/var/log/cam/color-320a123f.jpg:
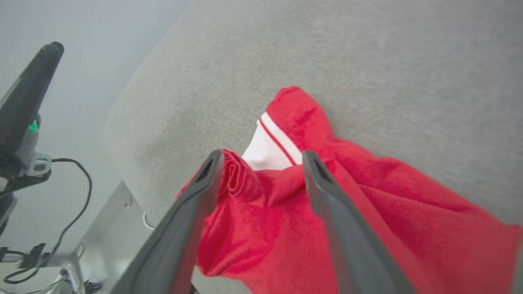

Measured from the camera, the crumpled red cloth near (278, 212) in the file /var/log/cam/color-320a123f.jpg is 0.181 meters away.
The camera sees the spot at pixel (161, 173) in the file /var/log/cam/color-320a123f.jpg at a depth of 0.286 meters.
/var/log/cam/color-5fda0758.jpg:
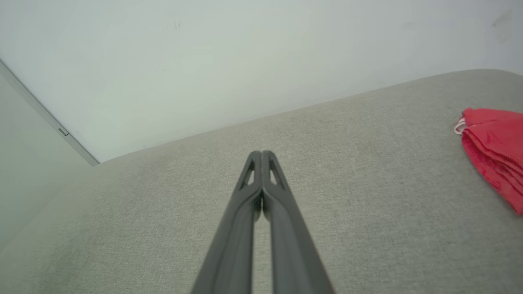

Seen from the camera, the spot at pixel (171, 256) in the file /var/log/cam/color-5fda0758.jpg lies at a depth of 0.261 meters.
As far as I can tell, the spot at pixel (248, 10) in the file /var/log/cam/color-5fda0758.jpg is 0.523 meters from the camera.
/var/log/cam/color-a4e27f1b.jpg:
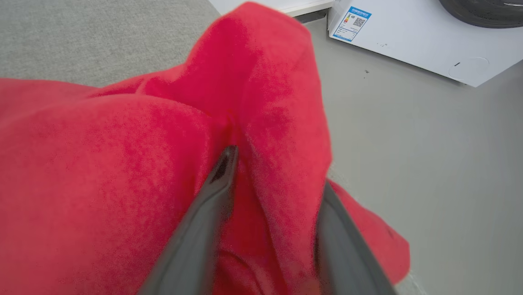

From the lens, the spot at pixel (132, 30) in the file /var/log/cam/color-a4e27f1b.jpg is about 0.162 meters away.
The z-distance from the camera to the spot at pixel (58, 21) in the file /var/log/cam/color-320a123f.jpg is 0.500 meters.
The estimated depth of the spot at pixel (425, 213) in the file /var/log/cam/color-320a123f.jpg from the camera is 0.133 meters.
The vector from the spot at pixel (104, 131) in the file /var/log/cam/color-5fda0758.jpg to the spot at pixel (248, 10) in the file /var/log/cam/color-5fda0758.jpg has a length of 0.718 meters.
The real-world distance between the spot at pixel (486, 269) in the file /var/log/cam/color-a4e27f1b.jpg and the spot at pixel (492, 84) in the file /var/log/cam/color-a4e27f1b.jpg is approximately 0.660 meters.
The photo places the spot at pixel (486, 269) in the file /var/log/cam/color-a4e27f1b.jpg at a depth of 0.498 meters.
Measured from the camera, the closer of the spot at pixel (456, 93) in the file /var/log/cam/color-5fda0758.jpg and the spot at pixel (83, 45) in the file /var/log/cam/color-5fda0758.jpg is the spot at pixel (456, 93) in the file /var/log/cam/color-5fda0758.jpg.
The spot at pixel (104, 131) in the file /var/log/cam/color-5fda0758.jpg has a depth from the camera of 0.829 meters.
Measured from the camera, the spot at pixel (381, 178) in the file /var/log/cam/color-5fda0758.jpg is 0.249 meters away.
